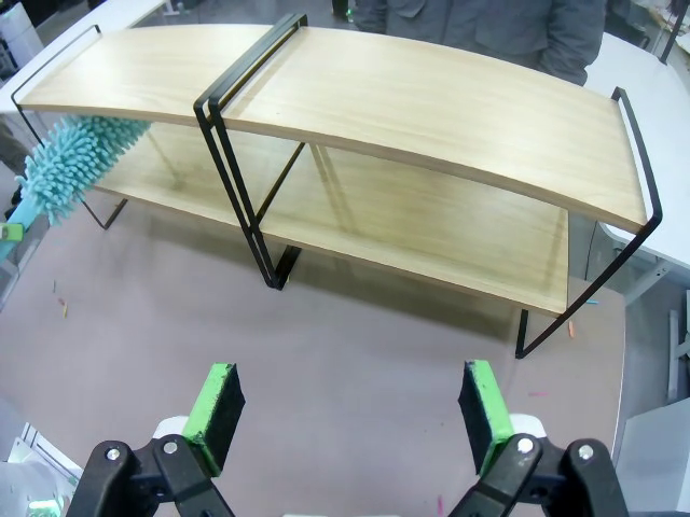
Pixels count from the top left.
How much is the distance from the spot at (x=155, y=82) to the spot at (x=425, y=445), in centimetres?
Roughly 57.8 centimetres

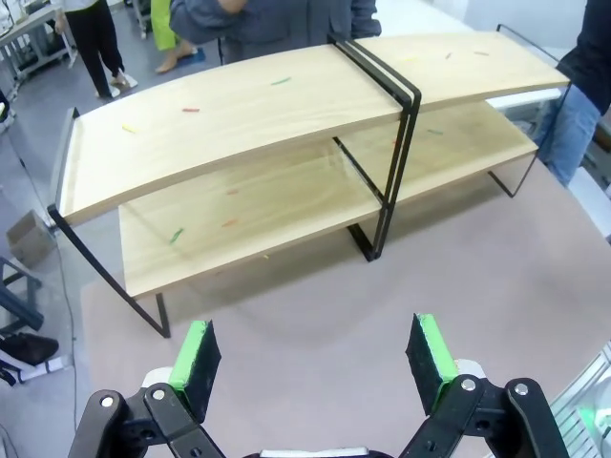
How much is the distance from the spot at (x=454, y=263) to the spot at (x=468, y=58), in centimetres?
Roughly 38.4 centimetres

